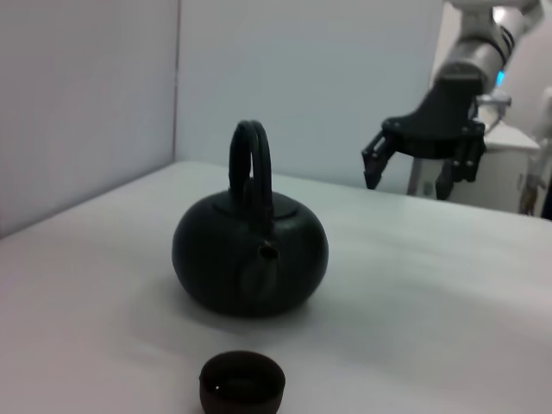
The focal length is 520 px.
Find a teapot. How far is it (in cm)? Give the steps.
Position in the image: (249, 255)
Opposite edges: (204, 198), (325, 270)
Size in pixels = √((325 − 204)² + (270 − 198)²) = 141 px
Physical size ≈ 11.6 cm
Distance = focal length × physical size ÷ size in pixels = 520 × 11.6 ÷ 141 = 42.8 cm
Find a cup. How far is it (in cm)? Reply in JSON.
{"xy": [242, 382], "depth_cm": 33.6}
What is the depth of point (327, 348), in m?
0.400
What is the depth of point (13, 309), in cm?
41.9
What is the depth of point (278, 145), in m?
0.861
